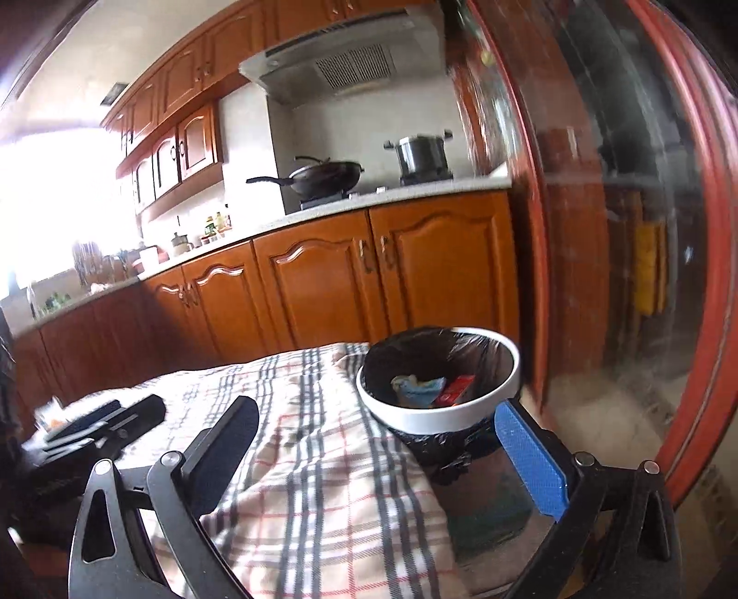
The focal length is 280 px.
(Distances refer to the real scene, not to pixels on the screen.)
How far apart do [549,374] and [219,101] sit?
1.889 m

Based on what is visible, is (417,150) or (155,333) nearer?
(417,150)

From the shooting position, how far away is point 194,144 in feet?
3.506

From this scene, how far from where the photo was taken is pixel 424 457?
23.7 cm

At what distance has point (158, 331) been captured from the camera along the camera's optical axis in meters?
1.190

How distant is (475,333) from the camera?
36.9cm

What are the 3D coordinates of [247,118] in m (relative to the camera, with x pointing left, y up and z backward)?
(0.609, 0.956, -1.022)

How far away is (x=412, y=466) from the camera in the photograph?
21.9 cm

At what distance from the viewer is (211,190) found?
1418 mm

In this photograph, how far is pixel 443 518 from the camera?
0.528 feet

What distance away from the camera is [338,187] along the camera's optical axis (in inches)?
39.97

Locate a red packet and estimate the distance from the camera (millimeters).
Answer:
(456,390), 367 millimeters

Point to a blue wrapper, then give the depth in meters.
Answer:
[417,387], 0.349 meters

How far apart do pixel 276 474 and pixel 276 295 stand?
81.9cm

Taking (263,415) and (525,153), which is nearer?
(263,415)

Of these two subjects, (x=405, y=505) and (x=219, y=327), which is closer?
(x=405, y=505)

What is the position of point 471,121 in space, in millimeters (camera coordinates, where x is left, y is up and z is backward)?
(-440, 886, -1013)

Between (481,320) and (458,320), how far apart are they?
75mm

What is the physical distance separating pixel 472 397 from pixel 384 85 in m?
1.456
